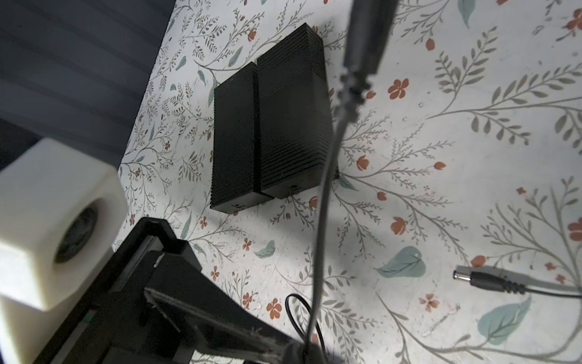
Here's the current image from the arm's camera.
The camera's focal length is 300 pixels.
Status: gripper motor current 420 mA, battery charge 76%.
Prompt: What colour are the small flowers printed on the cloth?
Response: The small flowers are orange-red.

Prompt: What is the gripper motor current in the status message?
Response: 420 mA

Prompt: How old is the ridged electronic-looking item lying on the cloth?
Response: The photo can't show how old it is.

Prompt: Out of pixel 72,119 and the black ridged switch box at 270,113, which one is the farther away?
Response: Pixel 72,119

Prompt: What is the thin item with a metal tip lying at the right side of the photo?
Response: It is a cable with a barrel-style plug on its end.

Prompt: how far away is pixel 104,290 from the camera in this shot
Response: Approx. 14.1 cm

